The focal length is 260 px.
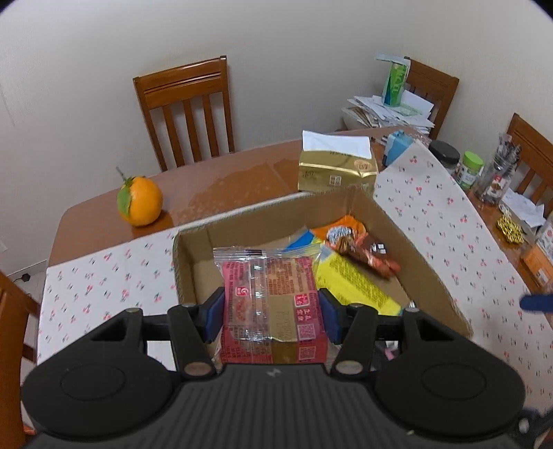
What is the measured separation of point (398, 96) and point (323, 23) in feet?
1.636

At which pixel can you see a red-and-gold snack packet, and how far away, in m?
(273, 297), 0.140 m

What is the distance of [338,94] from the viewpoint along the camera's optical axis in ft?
3.965

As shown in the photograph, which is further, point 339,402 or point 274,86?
point 274,86

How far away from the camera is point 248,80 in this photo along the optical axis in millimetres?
1011

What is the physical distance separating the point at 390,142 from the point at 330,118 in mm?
957

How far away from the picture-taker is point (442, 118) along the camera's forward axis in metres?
1.029

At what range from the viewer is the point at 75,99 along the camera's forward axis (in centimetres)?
73.7

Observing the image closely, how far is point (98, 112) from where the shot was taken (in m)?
0.832

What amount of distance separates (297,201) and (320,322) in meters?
0.216

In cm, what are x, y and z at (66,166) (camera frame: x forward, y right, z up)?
(91.2, -100.1, 31.4)

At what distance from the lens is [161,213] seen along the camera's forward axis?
422mm

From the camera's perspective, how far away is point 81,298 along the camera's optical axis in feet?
0.991

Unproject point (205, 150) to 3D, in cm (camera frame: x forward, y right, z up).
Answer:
(112.1, -31.4, 37.6)

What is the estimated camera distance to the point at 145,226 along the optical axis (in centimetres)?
40.3

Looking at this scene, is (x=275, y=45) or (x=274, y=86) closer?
(x=275, y=45)

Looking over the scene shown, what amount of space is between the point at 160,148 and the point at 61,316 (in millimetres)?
870

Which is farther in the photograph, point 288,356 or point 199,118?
point 199,118
